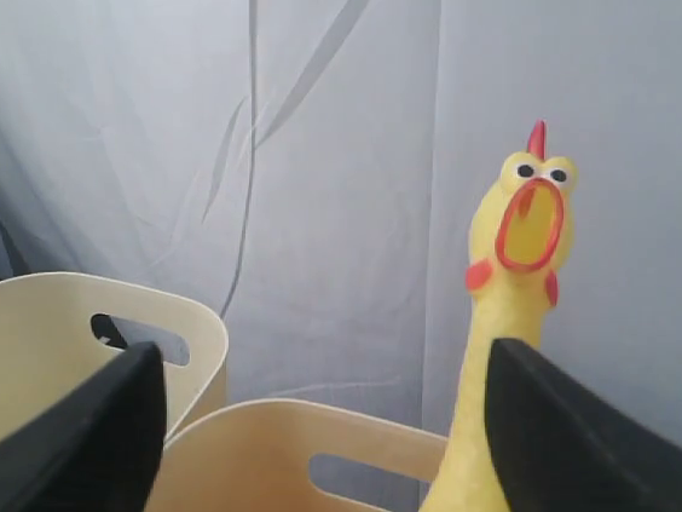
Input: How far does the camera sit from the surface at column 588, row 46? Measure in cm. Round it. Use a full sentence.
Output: The image puts the surface at column 588, row 46 at a depth of 35 cm.
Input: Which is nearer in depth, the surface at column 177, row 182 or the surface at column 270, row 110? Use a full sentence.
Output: Between the surface at column 177, row 182 and the surface at column 270, row 110, the one closer to the camera is the surface at column 270, row 110.
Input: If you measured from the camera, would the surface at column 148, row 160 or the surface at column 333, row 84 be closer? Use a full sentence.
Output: When the surface at column 148, row 160 and the surface at column 333, row 84 are compared by distance to the camera, the closer is the surface at column 333, row 84.
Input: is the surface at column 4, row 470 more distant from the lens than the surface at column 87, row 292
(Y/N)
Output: N
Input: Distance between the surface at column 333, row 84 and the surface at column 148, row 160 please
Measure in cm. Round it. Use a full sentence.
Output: In the real scene, the surface at column 333, row 84 and the surface at column 148, row 160 are separated by 21 cm, point to point.
